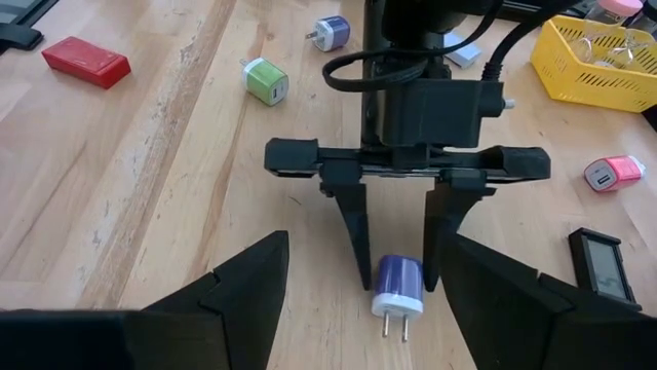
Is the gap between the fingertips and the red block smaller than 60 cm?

Yes.

